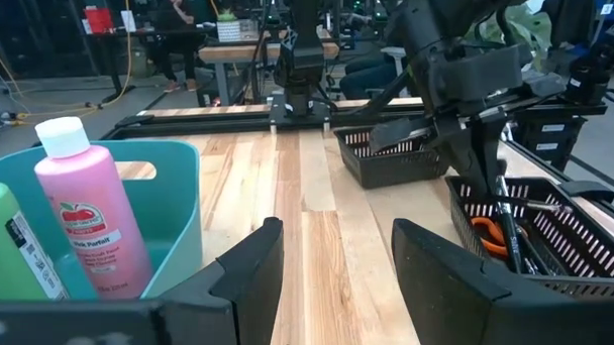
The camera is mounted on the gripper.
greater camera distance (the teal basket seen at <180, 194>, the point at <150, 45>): point at <150, 45>
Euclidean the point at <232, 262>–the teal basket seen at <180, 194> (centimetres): 29
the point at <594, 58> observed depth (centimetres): 64
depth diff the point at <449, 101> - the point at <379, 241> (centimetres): -6
